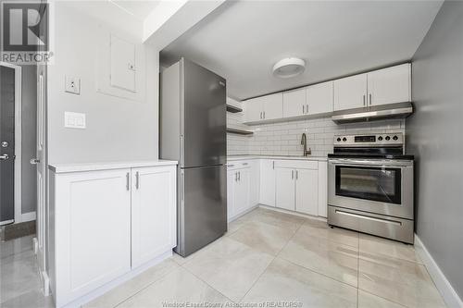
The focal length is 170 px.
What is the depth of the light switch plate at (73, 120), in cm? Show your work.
Opposite edges: (63, 120), (86, 120)
Physical span ≈ 17.1 cm
Span in pixels = 86 − 63 = 23 px
Depth = focal length × physical span / span in pixels = 170 × 17.1 / 23 = 126.4 cm
